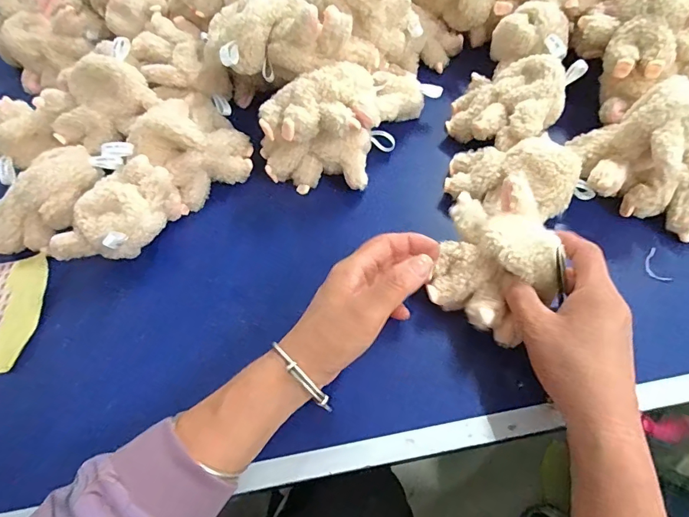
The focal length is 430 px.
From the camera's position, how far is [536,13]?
0.47 metres

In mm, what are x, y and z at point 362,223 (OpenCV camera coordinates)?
(19, -37, 453)

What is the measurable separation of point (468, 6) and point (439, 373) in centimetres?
43.1

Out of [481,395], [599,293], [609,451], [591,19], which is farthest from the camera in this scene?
[591,19]

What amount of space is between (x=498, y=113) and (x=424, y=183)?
0.341ft

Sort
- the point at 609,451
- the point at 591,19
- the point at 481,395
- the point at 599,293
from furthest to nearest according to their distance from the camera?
1. the point at 591,19
2. the point at 481,395
3. the point at 599,293
4. the point at 609,451

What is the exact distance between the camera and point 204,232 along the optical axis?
0.46 meters

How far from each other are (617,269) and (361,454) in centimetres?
28.6

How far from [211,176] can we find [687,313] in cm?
46.8

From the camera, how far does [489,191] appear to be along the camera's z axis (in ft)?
1.39

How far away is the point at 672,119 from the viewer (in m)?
0.36

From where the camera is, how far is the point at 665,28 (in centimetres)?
42.0

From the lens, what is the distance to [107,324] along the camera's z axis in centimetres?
40.9

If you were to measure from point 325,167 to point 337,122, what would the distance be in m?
0.07

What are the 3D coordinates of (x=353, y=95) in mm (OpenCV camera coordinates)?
(9, -158, 419)

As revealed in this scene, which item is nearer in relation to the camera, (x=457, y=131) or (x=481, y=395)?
(x=481, y=395)

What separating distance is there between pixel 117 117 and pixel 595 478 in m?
0.54

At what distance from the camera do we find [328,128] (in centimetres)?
42.0

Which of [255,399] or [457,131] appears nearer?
[255,399]

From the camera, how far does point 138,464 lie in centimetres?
27.9

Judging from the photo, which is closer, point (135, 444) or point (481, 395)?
point (135, 444)

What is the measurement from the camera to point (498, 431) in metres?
0.33

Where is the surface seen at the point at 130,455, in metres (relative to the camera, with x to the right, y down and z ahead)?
(-0.141, 0.129, 0.287)
